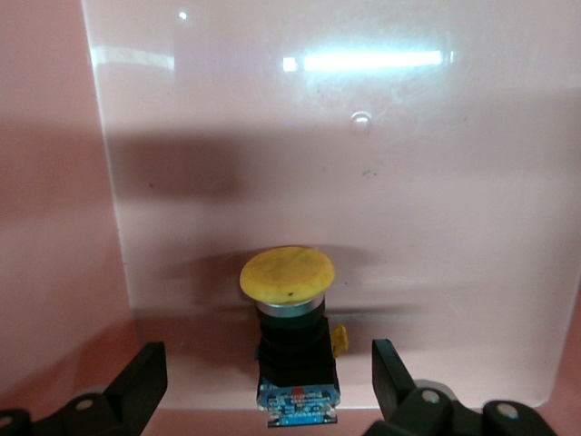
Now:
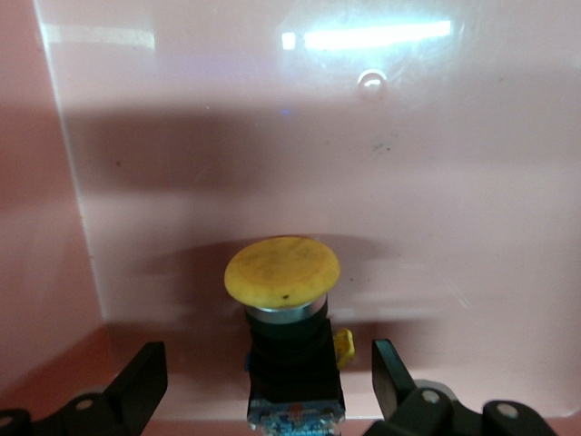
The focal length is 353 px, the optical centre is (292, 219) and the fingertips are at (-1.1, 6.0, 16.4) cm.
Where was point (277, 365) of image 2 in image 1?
[284, 352]
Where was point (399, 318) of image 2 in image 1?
[386, 316]
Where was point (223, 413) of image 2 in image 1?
[235, 402]
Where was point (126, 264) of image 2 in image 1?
[155, 270]
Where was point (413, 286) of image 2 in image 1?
[398, 289]
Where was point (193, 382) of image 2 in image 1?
[209, 373]
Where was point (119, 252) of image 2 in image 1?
[149, 260]
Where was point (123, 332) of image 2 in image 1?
[149, 328]
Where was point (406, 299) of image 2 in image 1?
[392, 299]
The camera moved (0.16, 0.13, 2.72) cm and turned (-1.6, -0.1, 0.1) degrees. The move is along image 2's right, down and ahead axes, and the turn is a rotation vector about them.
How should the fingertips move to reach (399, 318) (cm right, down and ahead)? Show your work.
In image 1: (386, 316)
Lens distortion: small
With the camera's turn undone = (386, 316) rotated by (1.6, 0.1, -0.1) degrees = (386, 305)
Shift in x = 386 - 399 = -13 px
Pixels from centre = 386 - 292 = 94 px
Depth = (focal length * move right - pixels from centre * move ahead) / shift = (353 * 0.16 - 94 * 2.72) / (-13) = (56.48 - 255.68) / (-13) = -199.2 / (-13) = 15.3 cm
Right of the camera = (x - centre x) * depth / focal length = (399 - 292) * 15.3 / 353 = 4.6 cm
Down from the camera = (y - centre y) * depth / focal length = (318 - 219) * 15.3 / 353 = 4.3 cm
From the fingertips = (right, down, depth) - fingertips = (4.6, 4.3, 15.3) - (-1.1, 6.0, 16.4) = (5.7, -1.7, -1.1) cm
If I closed now, would that point be between the fingertips? no
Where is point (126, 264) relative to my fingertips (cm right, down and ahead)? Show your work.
In image 1: (155, 270)
Lens distortion: small
With the camera's turn undone = (155, 270) rotated by (1.6, 0.1, -0.1) degrees = (156, 260)
Shift in x = 156 - 126 = 30 px
Pixels from centre = 156 - 292 = -136 px
Depth = (focal length * move right - pixels from centre * move ahead) / shift = (353 * 0.16 - (-136) * 2.72) / 30 = (56.48 - (-369.92)) / 30 = 426.4 / 30 = 14.2 cm
Right of the camera = (x - centre x) * depth / focal length = (126 - 292) * 14.2 / 353 = -6.7 cm
Down from the camera = (y - centre y) * depth / focal length = (264 - 219) * 14.2 / 353 = 1.8 cm
From the fingertips = (right, down, depth) - fingertips = (-6.7, 1.8, 14.2) - (-1.1, 6.0, 16.4) = (-5.6, -4.2, -2.2) cm
If I closed now, would that point be between the fingertips? no
